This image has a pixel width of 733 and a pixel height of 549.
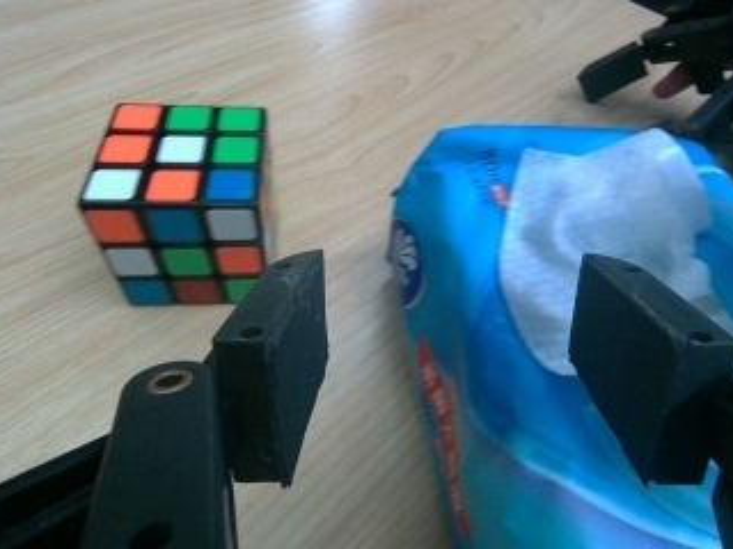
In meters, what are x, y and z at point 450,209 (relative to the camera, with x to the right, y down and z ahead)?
(0.027, -0.021, 0.160)

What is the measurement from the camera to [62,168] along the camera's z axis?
0.829 feet

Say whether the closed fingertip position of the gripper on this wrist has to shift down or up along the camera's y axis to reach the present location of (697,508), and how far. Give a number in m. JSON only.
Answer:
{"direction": "down", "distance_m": 0.039}

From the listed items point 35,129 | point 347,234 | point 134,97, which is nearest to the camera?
point 347,234

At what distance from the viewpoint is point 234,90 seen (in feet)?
0.994

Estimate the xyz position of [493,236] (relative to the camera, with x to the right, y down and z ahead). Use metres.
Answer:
(0.039, -0.012, 0.150)

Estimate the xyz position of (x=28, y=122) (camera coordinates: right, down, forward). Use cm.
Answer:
(-17.5, -7.9, 27.2)

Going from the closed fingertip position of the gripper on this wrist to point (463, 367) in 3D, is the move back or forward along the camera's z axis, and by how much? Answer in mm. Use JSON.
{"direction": "forward", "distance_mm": 27}

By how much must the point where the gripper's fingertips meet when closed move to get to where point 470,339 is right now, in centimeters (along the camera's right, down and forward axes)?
(1.1, 1.1, 2.5)

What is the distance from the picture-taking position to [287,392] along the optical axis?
0.254 feet

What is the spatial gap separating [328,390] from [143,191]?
0.094 metres

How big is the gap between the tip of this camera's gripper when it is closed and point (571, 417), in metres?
0.044

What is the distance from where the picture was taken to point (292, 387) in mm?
79

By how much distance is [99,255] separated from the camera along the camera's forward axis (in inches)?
8.70

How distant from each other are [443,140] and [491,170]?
0.071 feet

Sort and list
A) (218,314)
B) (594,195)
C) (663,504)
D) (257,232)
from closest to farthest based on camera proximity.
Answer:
(663,504)
(594,195)
(257,232)
(218,314)

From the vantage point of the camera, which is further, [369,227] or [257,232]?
[369,227]

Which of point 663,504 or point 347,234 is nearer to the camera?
point 663,504

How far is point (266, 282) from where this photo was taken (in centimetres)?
9.0

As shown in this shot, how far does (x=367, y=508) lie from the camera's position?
0.163 meters

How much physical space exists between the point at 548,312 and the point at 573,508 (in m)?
0.048

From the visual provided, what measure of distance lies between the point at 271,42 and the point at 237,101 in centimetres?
7.3

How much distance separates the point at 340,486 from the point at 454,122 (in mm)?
219

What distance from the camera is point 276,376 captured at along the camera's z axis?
72 mm

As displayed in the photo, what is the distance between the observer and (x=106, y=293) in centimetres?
20.9

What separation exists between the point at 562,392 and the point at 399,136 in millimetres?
200

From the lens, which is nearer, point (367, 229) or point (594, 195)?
point (594, 195)
